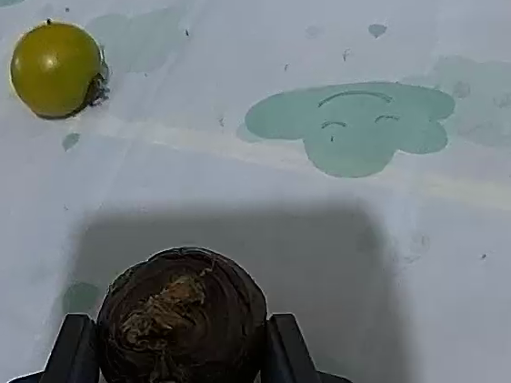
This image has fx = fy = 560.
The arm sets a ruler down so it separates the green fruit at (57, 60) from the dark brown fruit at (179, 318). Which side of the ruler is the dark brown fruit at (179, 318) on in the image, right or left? right
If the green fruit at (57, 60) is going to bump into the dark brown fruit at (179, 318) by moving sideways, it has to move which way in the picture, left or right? right
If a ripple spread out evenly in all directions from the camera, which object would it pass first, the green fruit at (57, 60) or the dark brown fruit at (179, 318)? the dark brown fruit
